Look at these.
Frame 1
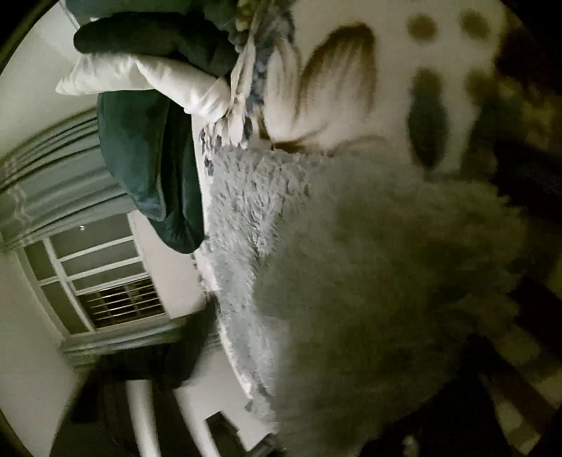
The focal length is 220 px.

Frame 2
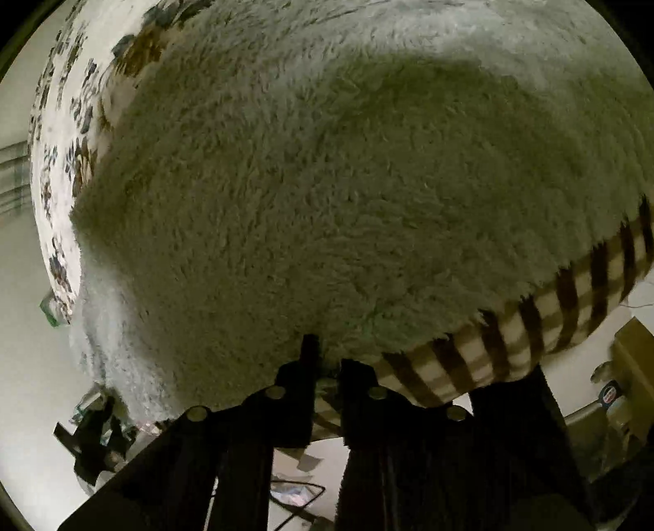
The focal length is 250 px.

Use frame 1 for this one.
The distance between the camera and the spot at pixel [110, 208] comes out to 4 ft.
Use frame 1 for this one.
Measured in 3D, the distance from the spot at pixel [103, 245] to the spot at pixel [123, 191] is 2 ft.
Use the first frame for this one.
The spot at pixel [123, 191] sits 4 ft from the camera.
